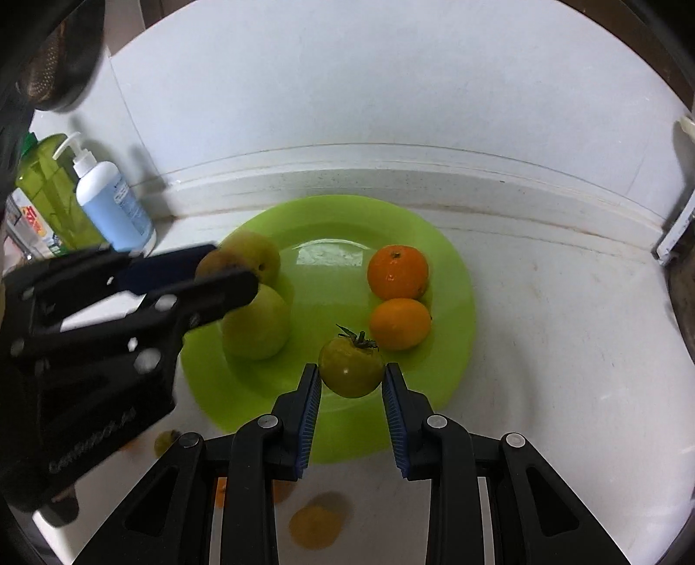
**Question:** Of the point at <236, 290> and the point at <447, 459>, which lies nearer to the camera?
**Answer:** the point at <447, 459>

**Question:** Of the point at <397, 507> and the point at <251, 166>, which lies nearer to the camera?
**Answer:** the point at <397, 507>

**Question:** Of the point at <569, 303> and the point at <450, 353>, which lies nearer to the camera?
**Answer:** the point at <450, 353>

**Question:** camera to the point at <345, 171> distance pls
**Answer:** about 232 mm

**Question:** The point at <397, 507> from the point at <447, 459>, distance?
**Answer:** about 103 mm

